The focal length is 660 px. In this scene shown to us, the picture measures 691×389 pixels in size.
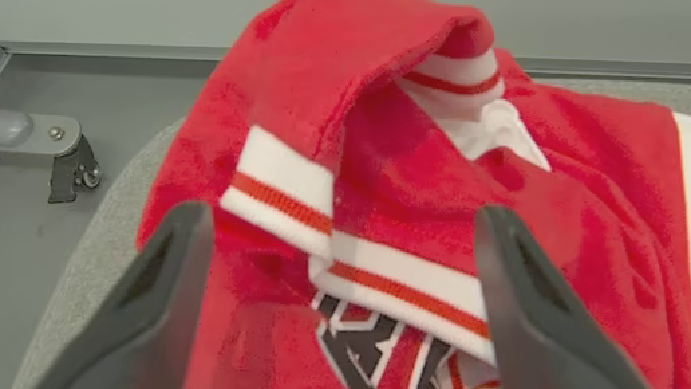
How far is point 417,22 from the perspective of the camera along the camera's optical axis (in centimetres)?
13.4

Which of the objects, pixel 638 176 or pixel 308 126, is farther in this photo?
pixel 638 176

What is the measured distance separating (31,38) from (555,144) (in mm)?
670

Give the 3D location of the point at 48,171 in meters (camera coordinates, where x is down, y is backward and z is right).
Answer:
(-0.027, -0.710, -0.329)

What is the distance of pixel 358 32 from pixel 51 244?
618mm

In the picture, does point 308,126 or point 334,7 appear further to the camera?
point 334,7

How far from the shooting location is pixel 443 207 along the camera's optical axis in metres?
0.145

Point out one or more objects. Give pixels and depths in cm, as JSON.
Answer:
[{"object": "garment", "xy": [604, 266], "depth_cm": 16.4}]

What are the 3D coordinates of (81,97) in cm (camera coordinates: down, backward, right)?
(-11.3, -74.1, -30.5)

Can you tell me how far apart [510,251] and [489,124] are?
0.079 m

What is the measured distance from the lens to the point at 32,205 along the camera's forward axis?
69.1cm

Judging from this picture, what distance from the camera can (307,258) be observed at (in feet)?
0.434

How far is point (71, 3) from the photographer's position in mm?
639

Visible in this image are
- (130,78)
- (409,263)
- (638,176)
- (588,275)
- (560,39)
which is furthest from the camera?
(130,78)

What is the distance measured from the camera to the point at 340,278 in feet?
0.448

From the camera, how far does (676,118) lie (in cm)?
21.5

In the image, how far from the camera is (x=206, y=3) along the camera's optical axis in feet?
1.973

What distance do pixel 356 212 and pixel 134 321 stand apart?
0.235ft
